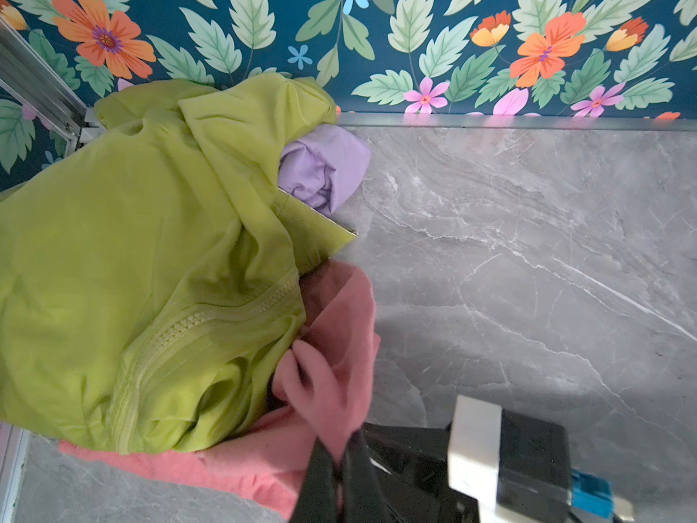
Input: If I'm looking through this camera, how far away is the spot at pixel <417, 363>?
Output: In this image, the depth of the spot at pixel <417, 363> is roughly 315mm.
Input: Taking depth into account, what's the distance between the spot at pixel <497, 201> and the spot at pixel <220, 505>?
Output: A string stretched from the spot at pixel <497, 201> to the spot at pixel <220, 505> would measure 432mm.
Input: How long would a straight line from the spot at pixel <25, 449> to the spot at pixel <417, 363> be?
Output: The spot at pixel <25, 449> and the spot at pixel <417, 363> are 396mm apart.
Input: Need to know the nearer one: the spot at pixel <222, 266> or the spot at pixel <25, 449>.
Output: In this photo, of the spot at pixel <222, 266> and the spot at pixel <25, 449>, the one closer to the camera is the spot at pixel <222, 266>.
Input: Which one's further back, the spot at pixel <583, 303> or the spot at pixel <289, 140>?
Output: Between the spot at pixel <583, 303> and the spot at pixel <289, 140>, the greater distance from the camera belongs to the spot at pixel <583, 303>.
